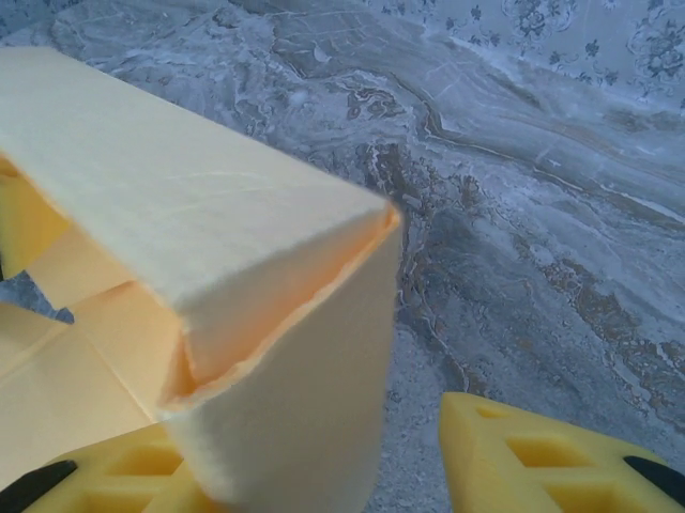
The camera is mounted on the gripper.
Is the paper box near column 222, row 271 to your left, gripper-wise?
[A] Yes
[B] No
[A] Yes
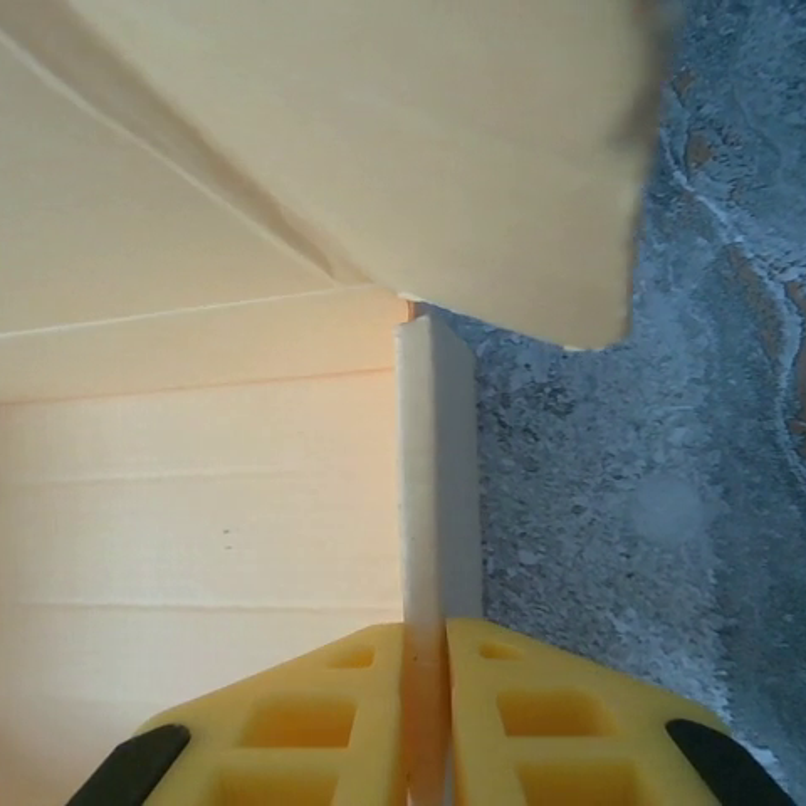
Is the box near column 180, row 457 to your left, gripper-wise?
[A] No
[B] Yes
[B] Yes
